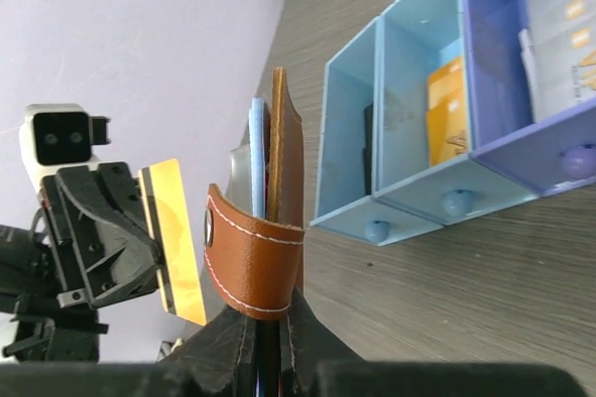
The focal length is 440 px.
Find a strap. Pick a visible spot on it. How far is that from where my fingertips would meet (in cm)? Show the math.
Where the fingertips would meet: pixel (269, 292), depth ~ 14.9 cm
Strap: pixel (253, 246), depth ~ 9.5 cm
Forward = object depth - fingertip depth = 9.5 - 14.9 = -5.4 cm
Right of the fingertips ~ -0.2 cm
Down from the fingertips ~ -1.6 cm
Straight-line distance = sqrt(forward**2 + right**2 + down**2) = sqrt((-5.4)**2 + (-0.2)**2 + (-1.6)**2) = 5.6 cm
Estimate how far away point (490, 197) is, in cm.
28.7
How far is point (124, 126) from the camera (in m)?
0.730
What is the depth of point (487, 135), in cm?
24.7
